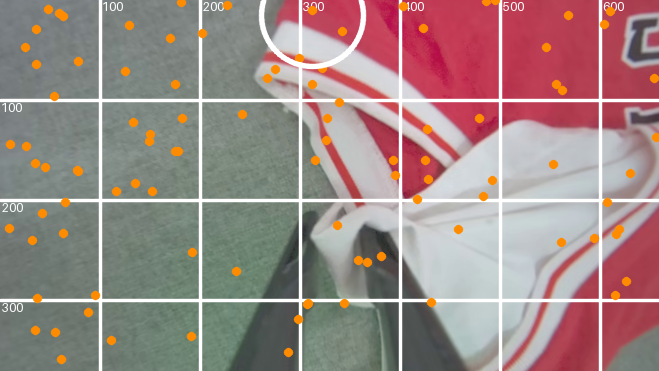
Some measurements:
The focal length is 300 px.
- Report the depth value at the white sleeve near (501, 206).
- Maybe 11.9 centimetres.
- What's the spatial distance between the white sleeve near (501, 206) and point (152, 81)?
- 15.5 centimetres or so.
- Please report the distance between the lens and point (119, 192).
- 12.3 centimetres from the camera.
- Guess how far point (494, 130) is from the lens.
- Roughly 12.4 centimetres from the viewpoint.
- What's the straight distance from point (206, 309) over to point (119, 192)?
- My estimate is 5.9 centimetres.
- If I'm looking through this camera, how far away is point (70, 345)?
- That's 12.1 centimetres.
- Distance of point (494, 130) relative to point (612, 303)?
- Estimated: 9.8 centimetres.
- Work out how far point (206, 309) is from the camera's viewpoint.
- Around 12.2 centimetres.
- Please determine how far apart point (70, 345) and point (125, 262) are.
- roughly 4.0 centimetres
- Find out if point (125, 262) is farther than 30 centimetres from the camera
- Nope.
